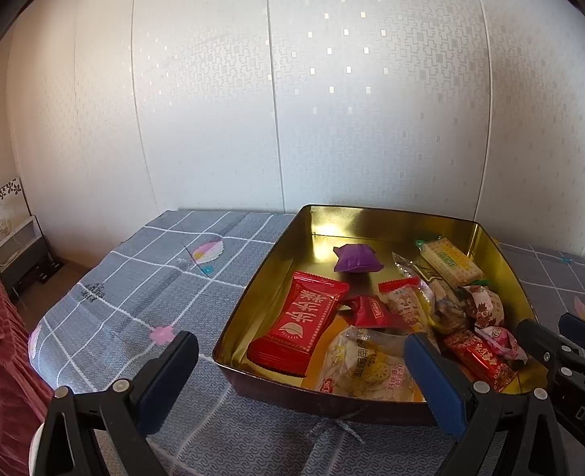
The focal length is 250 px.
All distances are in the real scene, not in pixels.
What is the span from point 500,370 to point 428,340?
14.3 cm

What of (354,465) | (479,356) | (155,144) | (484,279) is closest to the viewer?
(354,465)

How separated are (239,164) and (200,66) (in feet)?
0.799

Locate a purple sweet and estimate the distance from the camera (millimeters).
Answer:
(357, 258), 270 millimeters

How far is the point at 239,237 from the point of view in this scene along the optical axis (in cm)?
41.0

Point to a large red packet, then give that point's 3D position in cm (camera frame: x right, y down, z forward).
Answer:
(303, 321), at (0.9, 7.3, 20.8)

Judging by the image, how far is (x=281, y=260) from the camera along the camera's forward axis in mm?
294

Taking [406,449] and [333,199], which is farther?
[333,199]

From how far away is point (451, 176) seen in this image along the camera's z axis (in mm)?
372

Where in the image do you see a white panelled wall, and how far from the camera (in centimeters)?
(303, 101), 39.5 centimeters

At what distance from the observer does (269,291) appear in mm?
263

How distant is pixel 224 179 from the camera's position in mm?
524

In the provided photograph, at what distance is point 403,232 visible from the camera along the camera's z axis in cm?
34.3

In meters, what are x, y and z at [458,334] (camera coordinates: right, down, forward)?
(0.161, 0.090, 0.186)

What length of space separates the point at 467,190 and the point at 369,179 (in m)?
0.193

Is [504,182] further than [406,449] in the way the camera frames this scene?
Yes

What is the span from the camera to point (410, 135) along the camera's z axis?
367 millimetres

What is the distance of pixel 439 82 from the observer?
300 millimetres

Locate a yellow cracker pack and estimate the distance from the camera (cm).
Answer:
[449,261], 27.1 cm

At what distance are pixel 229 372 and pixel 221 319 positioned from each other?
0.372 feet

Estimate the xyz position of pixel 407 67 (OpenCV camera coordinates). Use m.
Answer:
(0.186, -0.291, 0.308)

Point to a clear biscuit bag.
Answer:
(363, 370)

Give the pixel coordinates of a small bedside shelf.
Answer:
(18, 245)
